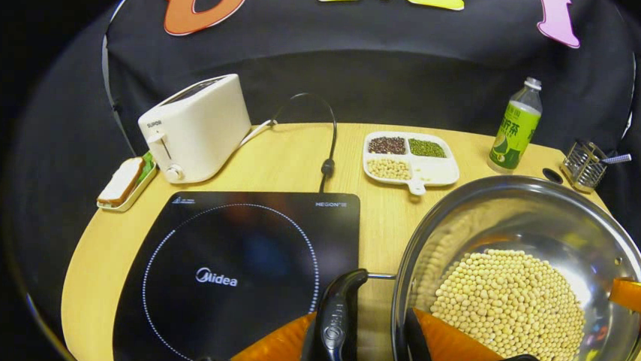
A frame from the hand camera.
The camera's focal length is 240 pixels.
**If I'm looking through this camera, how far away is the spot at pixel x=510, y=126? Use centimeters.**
29.9

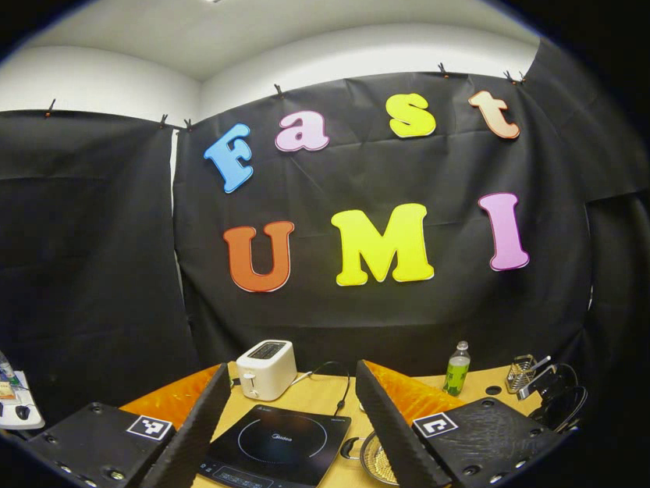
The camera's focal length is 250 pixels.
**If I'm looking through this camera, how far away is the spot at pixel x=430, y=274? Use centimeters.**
81.9

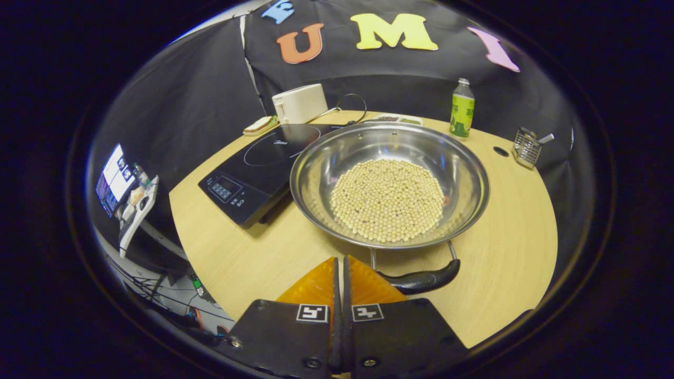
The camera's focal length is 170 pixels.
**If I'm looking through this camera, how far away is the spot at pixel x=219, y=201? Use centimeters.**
26.4

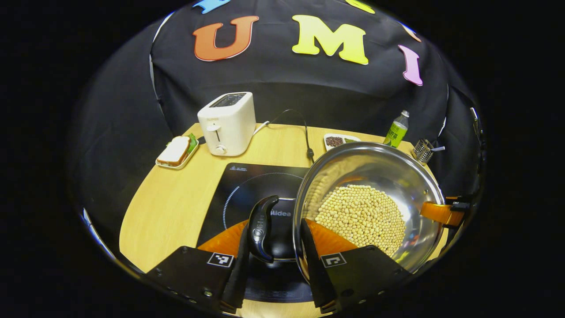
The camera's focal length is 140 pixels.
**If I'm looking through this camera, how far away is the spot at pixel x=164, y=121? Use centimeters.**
55.0

